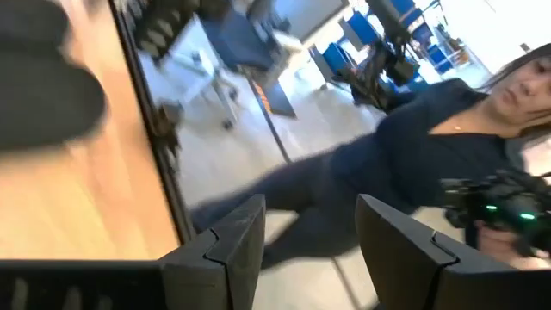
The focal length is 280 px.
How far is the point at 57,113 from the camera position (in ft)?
0.679

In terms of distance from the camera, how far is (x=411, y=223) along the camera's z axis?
0.253ft

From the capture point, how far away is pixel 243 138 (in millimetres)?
2132

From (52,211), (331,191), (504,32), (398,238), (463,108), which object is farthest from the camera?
(504,32)

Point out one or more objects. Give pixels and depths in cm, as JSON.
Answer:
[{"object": "person", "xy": [413, 164], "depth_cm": 71.3}]

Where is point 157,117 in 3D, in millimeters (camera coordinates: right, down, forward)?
(-202, -68, 465)

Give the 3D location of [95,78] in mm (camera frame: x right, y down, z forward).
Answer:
(-161, -70, 243)

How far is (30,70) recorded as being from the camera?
0.209 metres

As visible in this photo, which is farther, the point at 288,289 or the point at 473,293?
the point at 288,289

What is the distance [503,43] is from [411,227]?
4480 millimetres

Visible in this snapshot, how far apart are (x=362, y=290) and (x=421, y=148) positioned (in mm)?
1912

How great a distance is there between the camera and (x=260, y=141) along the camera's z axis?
2282 millimetres

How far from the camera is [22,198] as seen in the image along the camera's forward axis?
1.007 ft

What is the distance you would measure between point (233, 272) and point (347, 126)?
422.1 centimetres

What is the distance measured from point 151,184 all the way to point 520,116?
30.47 inches

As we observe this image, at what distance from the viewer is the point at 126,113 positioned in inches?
18.36

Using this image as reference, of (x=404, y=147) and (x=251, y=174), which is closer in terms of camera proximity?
(x=404, y=147)

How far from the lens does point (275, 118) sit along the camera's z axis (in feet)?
8.708
